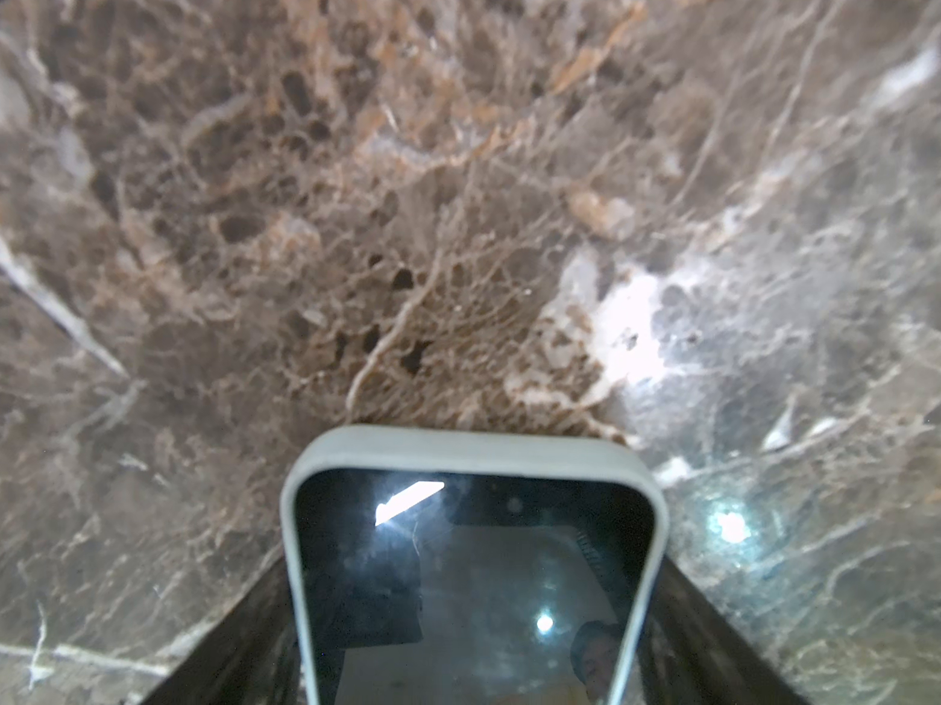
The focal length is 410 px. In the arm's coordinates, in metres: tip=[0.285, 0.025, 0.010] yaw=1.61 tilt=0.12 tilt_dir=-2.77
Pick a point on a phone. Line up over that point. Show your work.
Phone: at (477, 550)
Going straight down, the gripper lands at: (466, 570)
Offset right in the picture ≈ 0.003 m
Offset up in the picture ≈ 0.016 m
Picture right, in the arm's axes = (cos(yaw), sin(yaw)) = (cos(1.61), sin(1.61)) = (-0.039, 0.999)
Picture up, in the arm's axes = (-sin(yaw), cos(yaw)) = (-0.999, -0.039)
Move = offset right × picture right + offset up × picture up = 0.003 × (-0.039, 0.999) + 0.016 × (-0.999, -0.039) = (-0.016, 0.002) m
Target = tip + move = (0.285, 0.025) + (-0.016, 0.002) = (0.269, 0.027) m
Length of the move = √((-0.016)² + 0.002²) = 0.016 m
Already lined up (within 0.02 m)? 0.016 < 0.02, so yes
